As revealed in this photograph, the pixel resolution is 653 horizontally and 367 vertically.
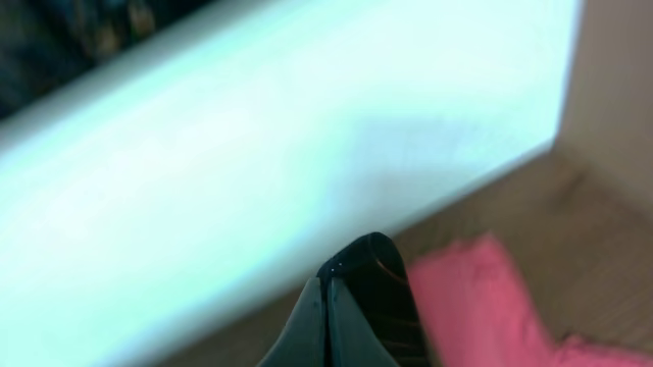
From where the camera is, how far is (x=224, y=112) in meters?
0.309

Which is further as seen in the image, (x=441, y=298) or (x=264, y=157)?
(x=441, y=298)

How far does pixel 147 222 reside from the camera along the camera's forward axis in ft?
1.177

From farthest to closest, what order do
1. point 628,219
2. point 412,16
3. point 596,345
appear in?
point 628,219, point 596,345, point 412,16

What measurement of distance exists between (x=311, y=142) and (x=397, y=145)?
0.364 feet

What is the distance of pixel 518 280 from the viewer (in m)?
0.407

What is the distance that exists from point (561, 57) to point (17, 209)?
0.599m

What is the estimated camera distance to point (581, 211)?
430mm

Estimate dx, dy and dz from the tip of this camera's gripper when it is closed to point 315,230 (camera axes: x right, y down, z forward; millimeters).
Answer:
(-10, 33, 365)

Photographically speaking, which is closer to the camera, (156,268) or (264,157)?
(264,157)

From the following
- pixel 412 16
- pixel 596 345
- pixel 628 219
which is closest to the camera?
pixel 412 16

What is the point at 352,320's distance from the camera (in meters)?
0.067

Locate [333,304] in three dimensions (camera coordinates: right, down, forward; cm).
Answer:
(0.2, 2.8, 7.5)

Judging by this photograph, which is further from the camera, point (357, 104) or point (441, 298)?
point (441, 298)

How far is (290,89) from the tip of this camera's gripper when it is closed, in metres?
0.253

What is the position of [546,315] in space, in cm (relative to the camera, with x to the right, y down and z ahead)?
(25.6, 15.4, 37.6)

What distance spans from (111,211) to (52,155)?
0.076 metres

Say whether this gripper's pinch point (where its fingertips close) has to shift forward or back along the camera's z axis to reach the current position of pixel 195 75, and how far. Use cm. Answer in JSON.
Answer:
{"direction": "forward", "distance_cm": 18.6}

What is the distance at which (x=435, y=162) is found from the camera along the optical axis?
0.444 metres

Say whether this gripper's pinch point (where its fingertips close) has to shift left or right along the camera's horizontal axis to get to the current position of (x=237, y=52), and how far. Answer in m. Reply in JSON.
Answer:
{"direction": "left", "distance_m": 0.073}

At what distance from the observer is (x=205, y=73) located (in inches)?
11.10

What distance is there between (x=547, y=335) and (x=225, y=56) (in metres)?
0.437

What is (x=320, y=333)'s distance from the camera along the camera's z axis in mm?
66

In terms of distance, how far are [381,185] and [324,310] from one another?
374mm

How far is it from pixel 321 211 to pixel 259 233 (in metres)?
0.086

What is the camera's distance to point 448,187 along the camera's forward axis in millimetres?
491

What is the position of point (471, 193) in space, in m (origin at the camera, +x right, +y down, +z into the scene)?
(0.226, 0.017, 0.504)
